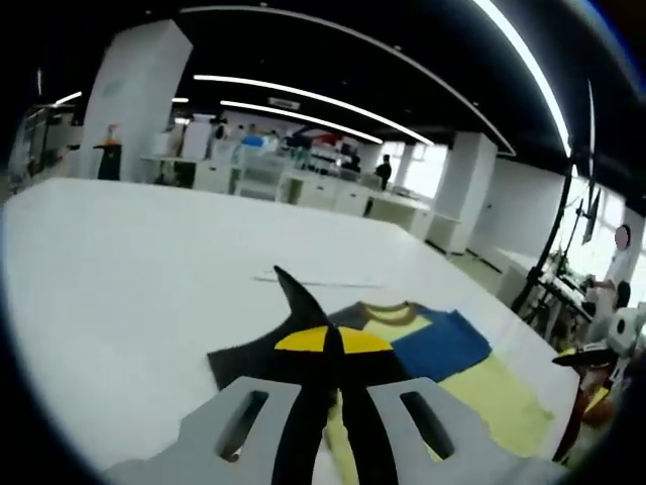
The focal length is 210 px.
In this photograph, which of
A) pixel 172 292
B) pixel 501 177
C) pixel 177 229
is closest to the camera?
pixel 172 292

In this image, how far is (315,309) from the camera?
0.129m

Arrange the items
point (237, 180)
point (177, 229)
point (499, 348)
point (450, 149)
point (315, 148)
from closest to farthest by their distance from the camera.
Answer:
point (499, 348) → point (177, 229) → point (237, 180) → point (450, 149) → point (315, 148)

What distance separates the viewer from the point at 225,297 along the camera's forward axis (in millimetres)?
305

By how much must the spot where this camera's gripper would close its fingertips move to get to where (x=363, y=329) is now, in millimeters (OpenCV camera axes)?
(54, 97, 194)

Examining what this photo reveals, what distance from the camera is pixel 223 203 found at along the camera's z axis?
0.728m

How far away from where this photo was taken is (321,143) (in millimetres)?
5489

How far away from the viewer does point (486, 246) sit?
12.838 ft

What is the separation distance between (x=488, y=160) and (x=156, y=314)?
16.861ft

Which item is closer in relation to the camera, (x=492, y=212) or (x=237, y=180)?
(x=237, y=180)

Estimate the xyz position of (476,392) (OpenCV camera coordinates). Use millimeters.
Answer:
(225, 240, 207)

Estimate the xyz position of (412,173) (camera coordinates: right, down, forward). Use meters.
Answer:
(2.282, -1.812, 5.589)

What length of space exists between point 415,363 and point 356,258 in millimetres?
364

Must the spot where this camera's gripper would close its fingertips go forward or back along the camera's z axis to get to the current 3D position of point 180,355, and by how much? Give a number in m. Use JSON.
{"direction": "forward", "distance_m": 0.054}

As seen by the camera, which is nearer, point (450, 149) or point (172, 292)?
point (172, 292)

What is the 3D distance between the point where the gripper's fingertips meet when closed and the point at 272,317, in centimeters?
21.0

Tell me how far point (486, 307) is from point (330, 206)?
207.0 centimetres

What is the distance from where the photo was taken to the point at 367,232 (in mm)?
867

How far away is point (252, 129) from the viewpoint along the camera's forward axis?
17.588 ft

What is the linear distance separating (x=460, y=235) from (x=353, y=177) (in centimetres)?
252.7

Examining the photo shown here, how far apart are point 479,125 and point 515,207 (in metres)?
1.876

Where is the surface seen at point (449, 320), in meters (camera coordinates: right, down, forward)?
(0.254, 0.179, 0.387)

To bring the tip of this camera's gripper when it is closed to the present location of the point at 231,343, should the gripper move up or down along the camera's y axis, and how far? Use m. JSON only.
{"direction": "down", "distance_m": 0.085}

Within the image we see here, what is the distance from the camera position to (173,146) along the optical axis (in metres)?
1.727

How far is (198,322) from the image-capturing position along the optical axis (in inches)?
9.35

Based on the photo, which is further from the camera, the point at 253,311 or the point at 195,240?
the point at 195,240

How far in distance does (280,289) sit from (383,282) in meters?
0.253
